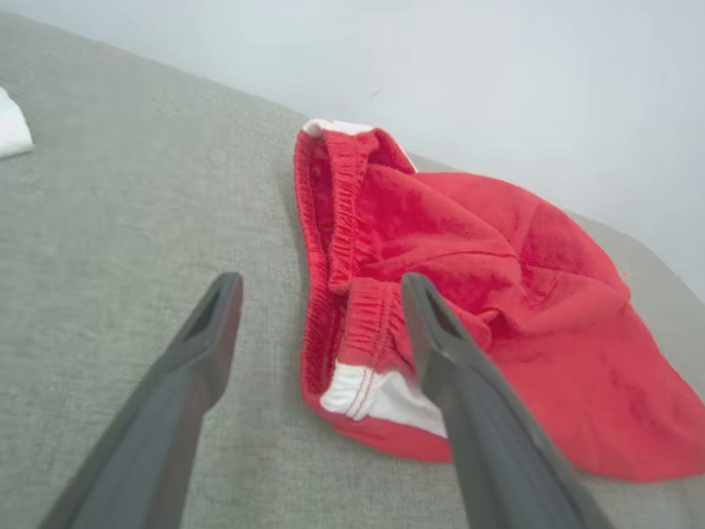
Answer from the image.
<question>How far would I have to move to get from the point at (364, 262) to the garment at (505, 290) in a straight line? Roughly is fine.</question>
<answer>I'd say 0.07 m.</answer>
<question>Which one is closer up, the point at (670, 498) or the point at (343, 415)?</question>
<answer>Should be the point at (343, 415).</answer>
<question>How far is the garment at (505, 290) from me, looking through this camera? Roughly is fine.</question>
<answer>I'd say 0.22 m.</answer>
